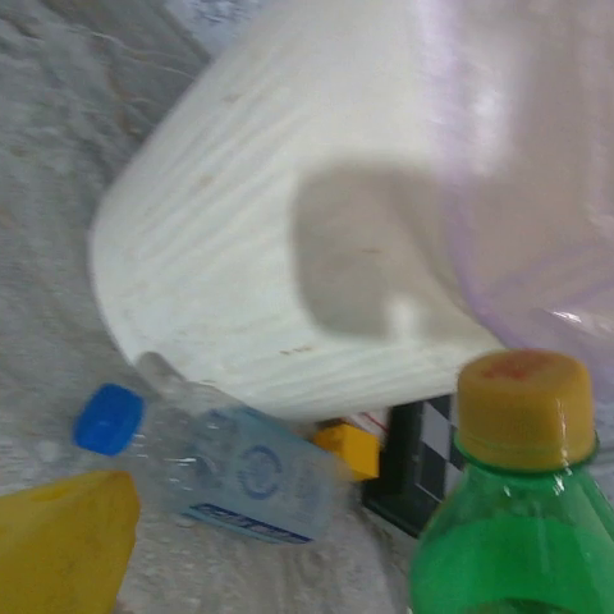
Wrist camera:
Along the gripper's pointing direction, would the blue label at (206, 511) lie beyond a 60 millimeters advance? Yes.
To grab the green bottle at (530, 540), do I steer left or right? right
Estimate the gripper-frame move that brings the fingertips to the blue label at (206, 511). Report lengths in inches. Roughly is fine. 4 left / 5 down / 5 forward
